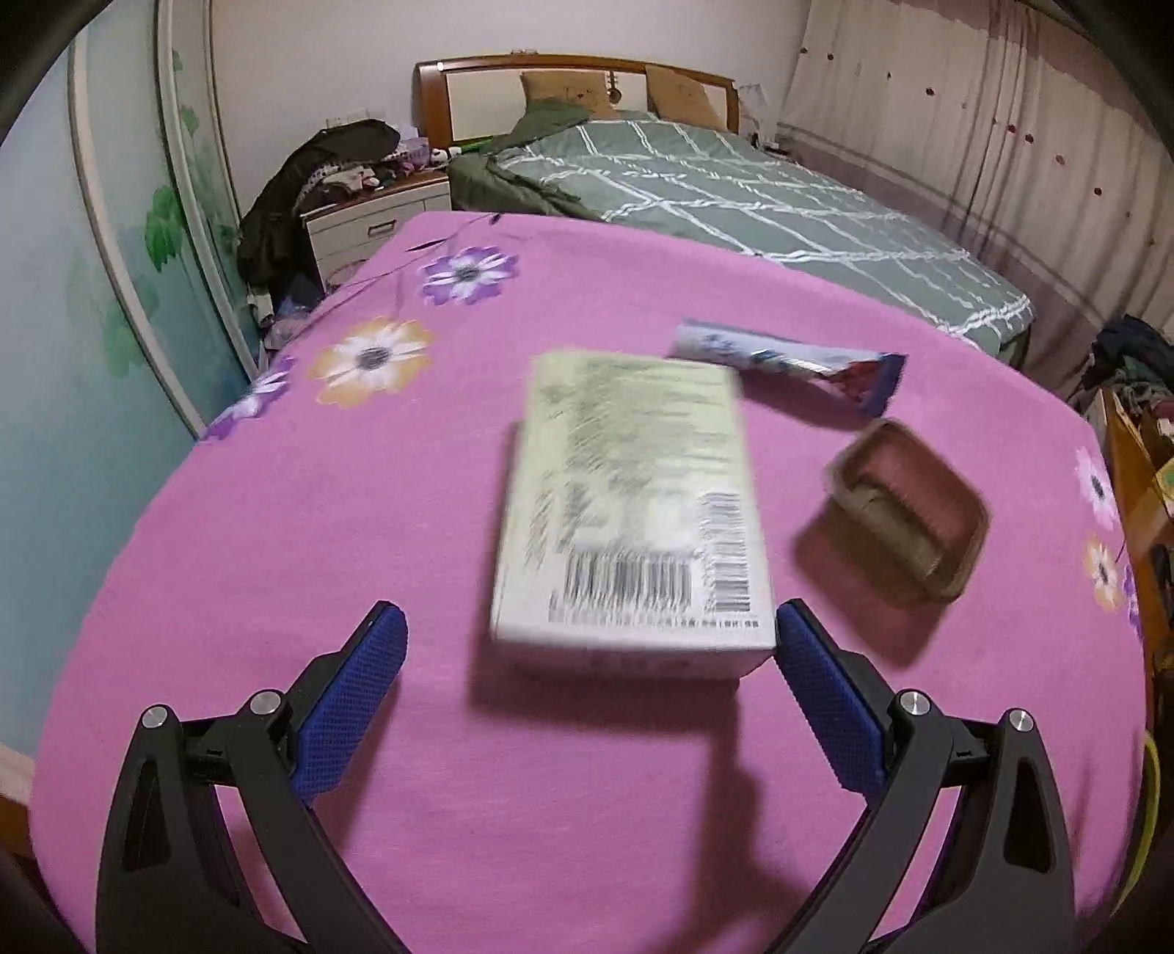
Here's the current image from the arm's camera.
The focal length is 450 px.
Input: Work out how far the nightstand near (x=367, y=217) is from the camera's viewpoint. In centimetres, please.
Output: About 134.0 cm.
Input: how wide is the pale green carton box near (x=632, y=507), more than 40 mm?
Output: Yes.
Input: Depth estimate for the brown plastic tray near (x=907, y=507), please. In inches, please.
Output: About 6.5 in.
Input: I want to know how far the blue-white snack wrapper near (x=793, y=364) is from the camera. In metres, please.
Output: About 0.195 m.
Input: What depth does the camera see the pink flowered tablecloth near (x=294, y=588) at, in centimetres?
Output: About 13.6 cm.
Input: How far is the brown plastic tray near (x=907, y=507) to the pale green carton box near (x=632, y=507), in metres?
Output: About 0.137 m.
